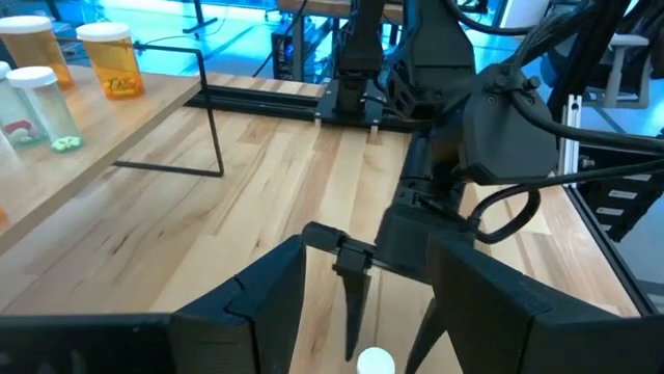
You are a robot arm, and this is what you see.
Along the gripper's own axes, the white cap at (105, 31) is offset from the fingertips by 23 centimeters left, 9 centimeters up and 26 centimeters forward.
